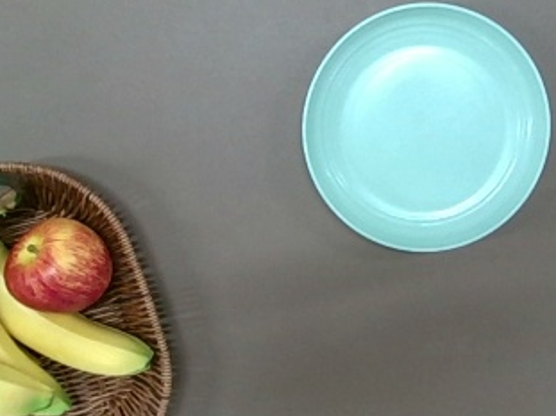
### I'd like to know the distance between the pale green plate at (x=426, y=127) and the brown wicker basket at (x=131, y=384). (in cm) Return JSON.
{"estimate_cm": 33.1}

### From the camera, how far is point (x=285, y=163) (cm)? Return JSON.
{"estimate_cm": 58.0}

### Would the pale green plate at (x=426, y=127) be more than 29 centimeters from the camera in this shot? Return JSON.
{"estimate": true}

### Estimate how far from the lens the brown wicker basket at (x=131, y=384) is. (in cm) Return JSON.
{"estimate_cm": 60.5}

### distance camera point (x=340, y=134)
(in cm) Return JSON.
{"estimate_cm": 56.7}

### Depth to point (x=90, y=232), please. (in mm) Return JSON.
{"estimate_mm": 562}

